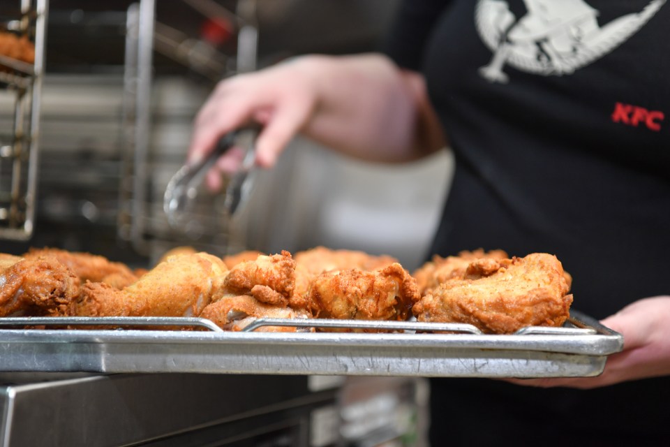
the fried chicken piece seen at column 157, row 290 len:
11 centimetres
true distance the fried chicken piece seen at column 157, row 290 to the fried chicken drumstick seen at column 502, row 295:
23 centimetres
the fried chicken drumstick seen at column 502, row 295 len:
10 centimetres
